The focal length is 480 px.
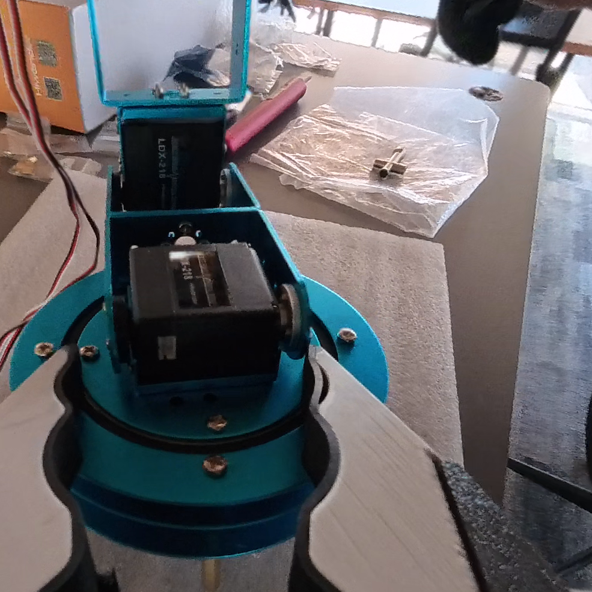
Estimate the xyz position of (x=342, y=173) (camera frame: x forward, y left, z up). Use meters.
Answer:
(0.442, -0.032, 0.093)

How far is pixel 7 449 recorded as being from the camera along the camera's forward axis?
0.263ft

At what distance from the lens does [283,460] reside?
12.0 centimetres

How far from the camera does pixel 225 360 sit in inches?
5.03

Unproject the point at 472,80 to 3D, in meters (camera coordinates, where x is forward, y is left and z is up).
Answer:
(0.661, -0.186, 0.229)

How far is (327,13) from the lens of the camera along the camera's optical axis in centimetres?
256.4

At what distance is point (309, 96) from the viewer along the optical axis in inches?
22.01

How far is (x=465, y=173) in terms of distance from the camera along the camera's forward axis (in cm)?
46.3

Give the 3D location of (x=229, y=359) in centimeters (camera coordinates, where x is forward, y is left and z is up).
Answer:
(12.8, 1.8, -1.8)

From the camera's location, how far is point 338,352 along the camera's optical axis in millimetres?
160

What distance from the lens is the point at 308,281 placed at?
7.45 inches

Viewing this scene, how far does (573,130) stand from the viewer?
3760 mm
